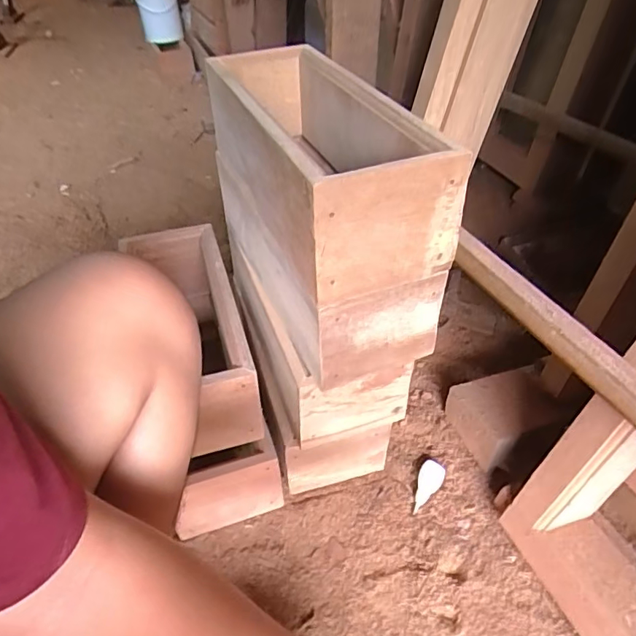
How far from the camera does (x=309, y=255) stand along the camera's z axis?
1.440ft

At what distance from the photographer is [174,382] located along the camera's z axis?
0.403 metres

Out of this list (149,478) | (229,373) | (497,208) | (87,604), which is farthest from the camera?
(497,208)

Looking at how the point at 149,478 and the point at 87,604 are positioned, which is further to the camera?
the point at 149,478

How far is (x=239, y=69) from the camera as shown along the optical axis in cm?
61.1

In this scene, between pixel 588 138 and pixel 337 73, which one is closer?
pixel 337 73

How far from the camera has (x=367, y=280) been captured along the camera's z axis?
0.460 m

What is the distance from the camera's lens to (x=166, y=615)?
29.5cm

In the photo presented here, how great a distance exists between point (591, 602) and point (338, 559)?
298 millimetres

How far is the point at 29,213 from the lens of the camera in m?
1.269

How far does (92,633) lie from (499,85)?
72.6 centimetres

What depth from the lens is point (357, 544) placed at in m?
0.669

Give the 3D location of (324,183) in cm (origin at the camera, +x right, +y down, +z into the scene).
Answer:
(0.5, -10.4, 38.0)

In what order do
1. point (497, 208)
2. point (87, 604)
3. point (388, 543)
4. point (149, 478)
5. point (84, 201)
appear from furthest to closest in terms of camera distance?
point (84, 201)
point (497, 208)
point (388, 543)
point (149, 478)
point (87, 604)

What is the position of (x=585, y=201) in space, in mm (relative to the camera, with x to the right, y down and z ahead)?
(581, -253, 1065)

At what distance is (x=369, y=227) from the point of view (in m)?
0.420

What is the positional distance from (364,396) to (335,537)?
22.1 cm

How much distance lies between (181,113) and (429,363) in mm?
1432

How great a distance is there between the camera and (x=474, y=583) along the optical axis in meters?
0.625

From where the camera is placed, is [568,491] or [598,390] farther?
[568,491]

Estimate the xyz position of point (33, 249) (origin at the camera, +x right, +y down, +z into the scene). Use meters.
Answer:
(-0.674, -0.164, 1.162)

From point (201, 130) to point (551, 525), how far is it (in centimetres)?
155.5
